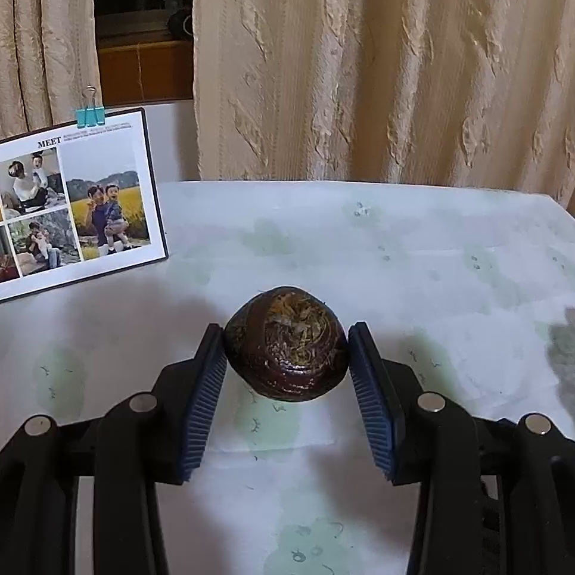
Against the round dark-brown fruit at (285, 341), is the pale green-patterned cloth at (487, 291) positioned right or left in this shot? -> right
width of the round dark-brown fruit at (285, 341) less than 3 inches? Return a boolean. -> True
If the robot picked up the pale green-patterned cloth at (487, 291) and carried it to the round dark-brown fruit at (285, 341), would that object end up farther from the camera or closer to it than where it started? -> closer
